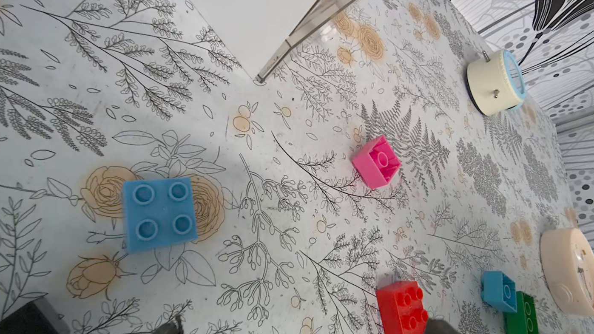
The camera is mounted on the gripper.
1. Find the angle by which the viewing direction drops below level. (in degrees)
About 52 degrees
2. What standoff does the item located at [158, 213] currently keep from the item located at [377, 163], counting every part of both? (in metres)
About 0.143 meters
